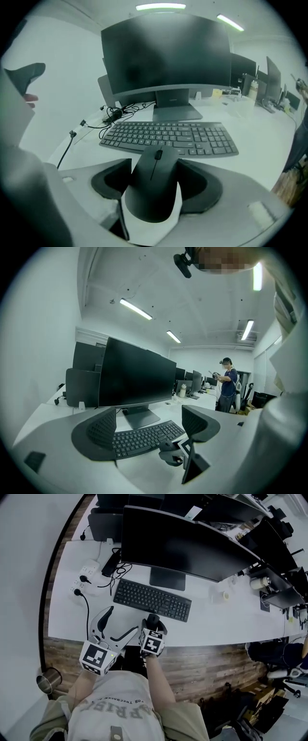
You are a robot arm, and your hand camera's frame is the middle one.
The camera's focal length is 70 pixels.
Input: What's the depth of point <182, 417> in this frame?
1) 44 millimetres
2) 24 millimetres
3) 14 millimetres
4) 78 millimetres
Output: 4)
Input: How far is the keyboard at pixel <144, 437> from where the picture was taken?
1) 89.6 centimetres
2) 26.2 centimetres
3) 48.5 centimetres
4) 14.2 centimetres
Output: 2)
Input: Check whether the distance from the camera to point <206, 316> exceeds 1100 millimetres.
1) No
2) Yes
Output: 2)
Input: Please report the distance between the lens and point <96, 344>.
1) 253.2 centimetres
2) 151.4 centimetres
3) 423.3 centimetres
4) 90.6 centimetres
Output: 1)
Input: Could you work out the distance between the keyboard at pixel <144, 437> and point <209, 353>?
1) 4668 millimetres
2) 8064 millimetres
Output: 1)
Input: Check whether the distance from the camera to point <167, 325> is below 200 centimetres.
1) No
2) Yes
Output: 1)
